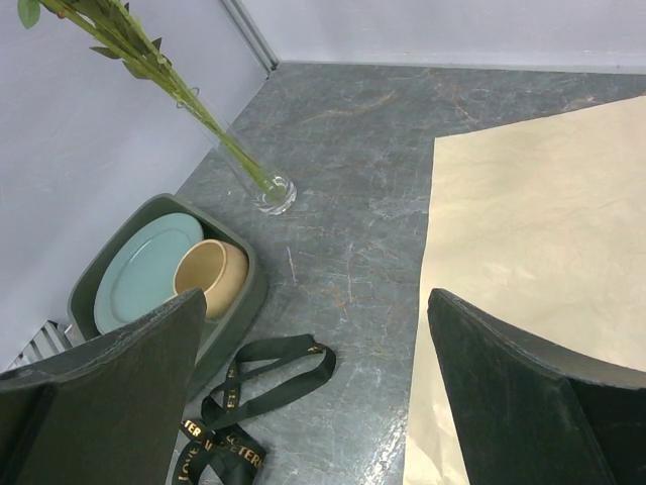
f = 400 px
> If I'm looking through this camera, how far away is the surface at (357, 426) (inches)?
15.6 inches
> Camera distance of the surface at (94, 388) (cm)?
7.7 centimetres
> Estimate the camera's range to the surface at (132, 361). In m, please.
0.092 metres
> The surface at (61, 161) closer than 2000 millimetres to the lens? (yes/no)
Yes
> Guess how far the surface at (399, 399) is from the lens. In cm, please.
39.2 centimetres
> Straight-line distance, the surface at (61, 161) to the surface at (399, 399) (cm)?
69.3 centimetres
